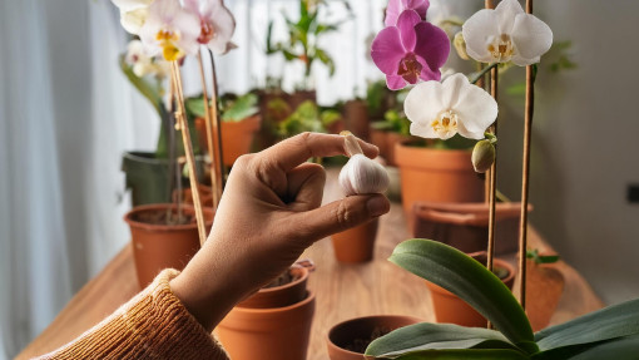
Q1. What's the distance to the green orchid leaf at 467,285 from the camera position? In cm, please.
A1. 86.8 centimetres

